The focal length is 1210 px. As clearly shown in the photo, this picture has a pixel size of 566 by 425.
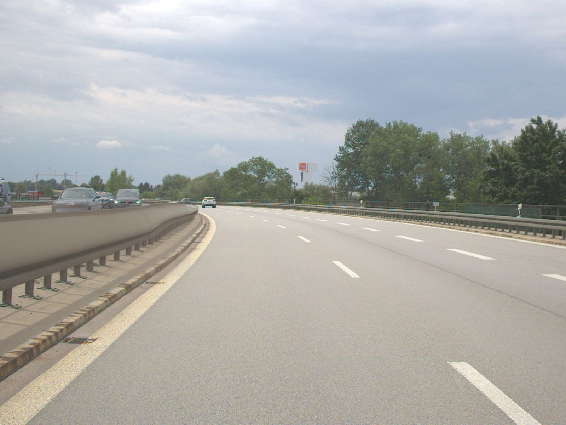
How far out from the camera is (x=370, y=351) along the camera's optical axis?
11.6 metres

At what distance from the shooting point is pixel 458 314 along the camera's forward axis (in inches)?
599

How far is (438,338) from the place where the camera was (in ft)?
41.6

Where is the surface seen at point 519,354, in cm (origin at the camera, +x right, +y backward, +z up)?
(222, -1132, -132)

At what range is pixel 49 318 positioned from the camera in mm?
13237

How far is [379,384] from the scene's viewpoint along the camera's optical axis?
9518 millimetres

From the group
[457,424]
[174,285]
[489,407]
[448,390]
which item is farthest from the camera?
[174,285]

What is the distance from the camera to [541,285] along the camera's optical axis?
66.1ft

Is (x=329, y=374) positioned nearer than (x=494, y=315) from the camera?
Yes

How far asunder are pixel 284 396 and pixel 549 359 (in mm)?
3230

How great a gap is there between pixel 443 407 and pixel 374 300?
28.8 feet

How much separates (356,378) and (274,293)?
28.1 ft

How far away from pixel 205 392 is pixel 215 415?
1.03 metres

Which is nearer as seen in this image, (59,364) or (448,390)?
(448,390)

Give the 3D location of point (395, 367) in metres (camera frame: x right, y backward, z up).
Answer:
(0.98, -10.57, -1.34)

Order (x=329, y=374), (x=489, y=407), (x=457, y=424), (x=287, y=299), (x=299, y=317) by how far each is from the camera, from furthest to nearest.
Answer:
1. (x=287, y=299)
2. (x=299, y=317)
3. (x=329, y=374)
4. (x=489, y=407)
5. (x=457, y=424)

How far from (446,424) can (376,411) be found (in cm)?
63

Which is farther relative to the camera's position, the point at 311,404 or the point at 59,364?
the point at 59,364

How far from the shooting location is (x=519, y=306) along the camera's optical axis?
16.3 m

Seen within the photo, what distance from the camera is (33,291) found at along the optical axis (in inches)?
614

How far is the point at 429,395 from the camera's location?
9077 millimetres

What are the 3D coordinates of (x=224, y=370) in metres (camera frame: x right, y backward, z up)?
(-0.50, -10.31, -1.33)

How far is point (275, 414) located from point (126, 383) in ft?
5.78
